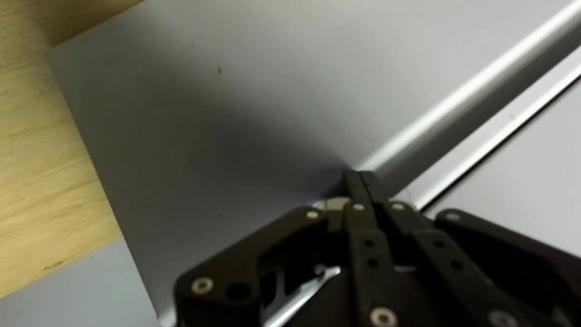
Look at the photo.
Give me the depth of the spot at (x=228, y=158). Measure in cm. Format: JSON
Answer: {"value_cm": 18.5}
What is the distance between the camera and the spot at (x=358, y=171) (cm)? Format: JSON
Answer: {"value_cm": 16.3}
The spot at (x=450, y=245) to the spot at (x=257, y=248), how far (cm)? Format: JSON
Answer: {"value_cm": 5.9}
How far apart are the spot at (x=370, y=252) and the spot at (x=460, y=115) in real space, point to point (cm)? Format: JSON
Answer: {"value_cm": 12.6}
I'm checking: the spot at (x=257, y=248) further than 20 cm from the camera? Format: JSON
Answer: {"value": false}
What's the depth to the spot at (x=285, y=195) (cm)? Format: JSON
Answer: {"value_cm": 17.7}
Distance from the spot at (x=285, y=195) to the spot at (x=358, y=171) (cm)? Format: JSON
Answer: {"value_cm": 4.1}
Camera distance of the spot at (x=460, y=115) (cm)? Format: JSON
Answer: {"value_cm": 18.7}
